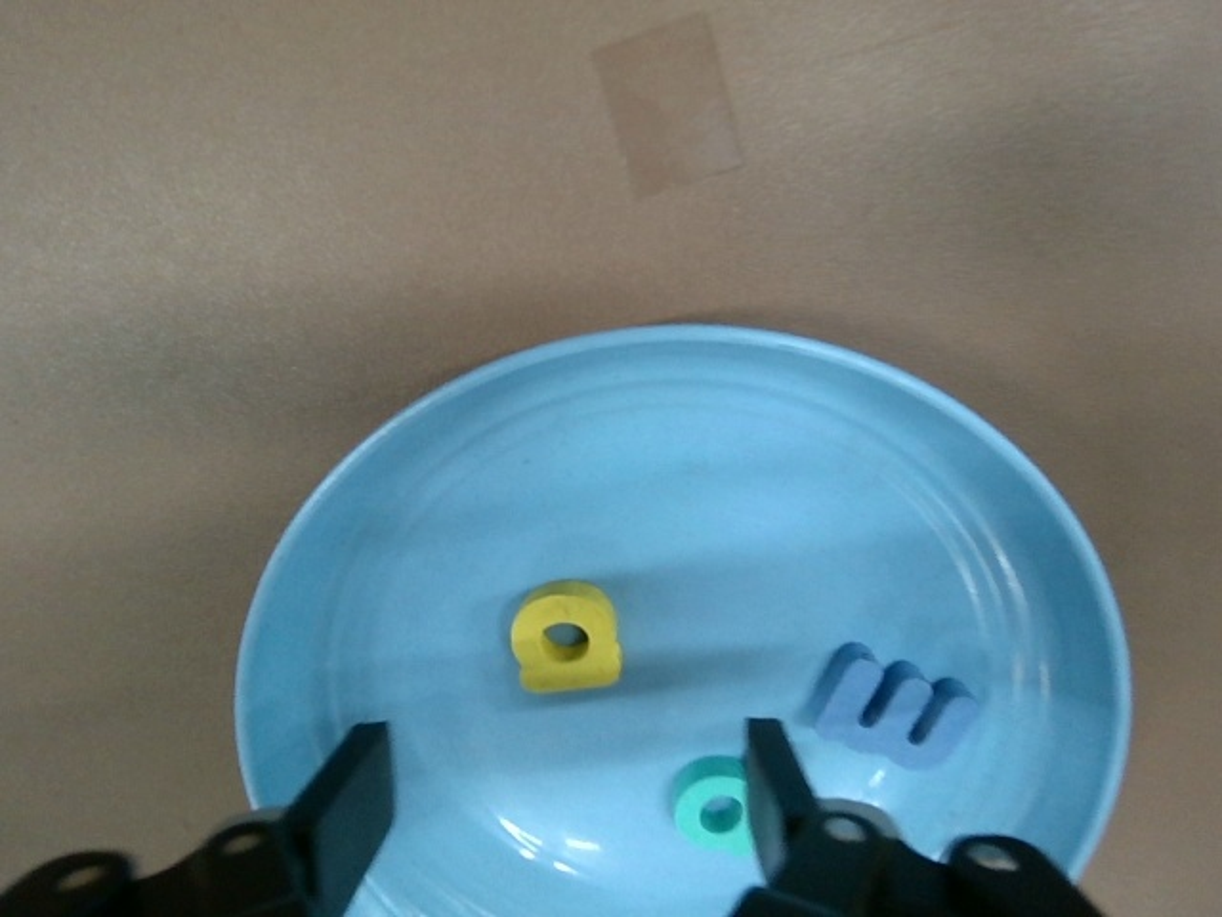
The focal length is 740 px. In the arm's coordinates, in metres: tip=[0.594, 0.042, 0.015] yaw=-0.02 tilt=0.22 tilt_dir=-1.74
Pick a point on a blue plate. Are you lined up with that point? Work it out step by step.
Blue plate: at (774, 501)
Where the gripper would land: (577, 694)
Error right in the image ~ 0.047 m
Error up in the image ~ 0.050 m
Image right, in the arm's axes = (cos(yaw), sin(yaw)) = (cos(-0.02), sin(-0.02)) = (1.000, -0.020)
Image up, in the arm's axes = (-sin(yaw), cos(yaw)) = (0.020, 1.000)
Move = error right * image right + error up * image up = 0.047 * (1.000, -0.020) + 0.050 * (0.020, 1.000) = (0.048, 0.049) m
Target = tip + move = (0.594, 0.042) + (0.048, 0.049) = (0.642, 0.091) m
Length of the move = sqrt(0.048**2 + 0.049**2) = 0.069 m
Lined up (within 0.02 m)? 0.069 >= 0.02, so no
